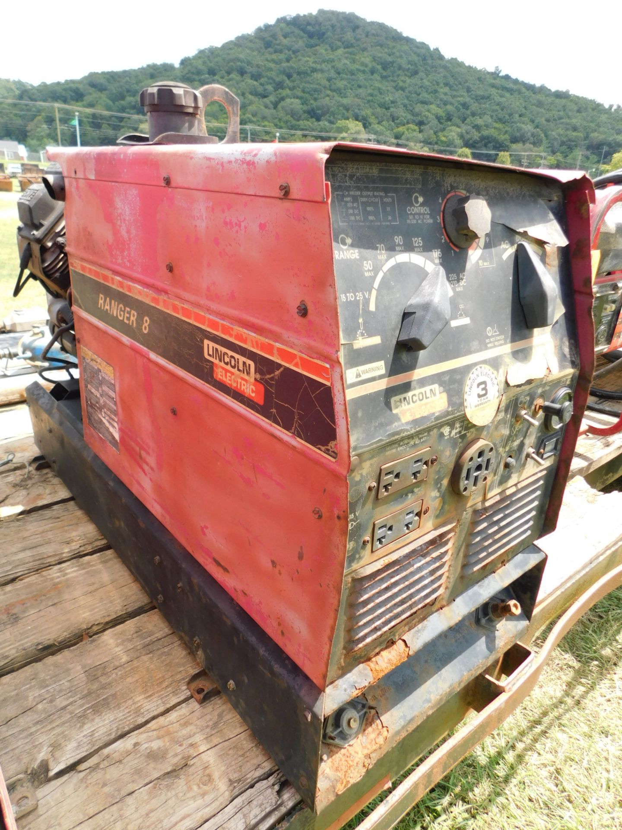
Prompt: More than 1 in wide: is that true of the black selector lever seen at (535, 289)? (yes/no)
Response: Yes.

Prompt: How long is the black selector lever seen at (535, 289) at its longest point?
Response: ~4.0 in.

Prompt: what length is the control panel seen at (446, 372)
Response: ~19.2 in.

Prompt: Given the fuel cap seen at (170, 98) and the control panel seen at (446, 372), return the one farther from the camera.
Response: The fuel cap.

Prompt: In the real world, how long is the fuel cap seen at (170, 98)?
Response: ~3.7 in.

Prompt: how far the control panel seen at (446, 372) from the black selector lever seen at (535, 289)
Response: ~6.6 in.

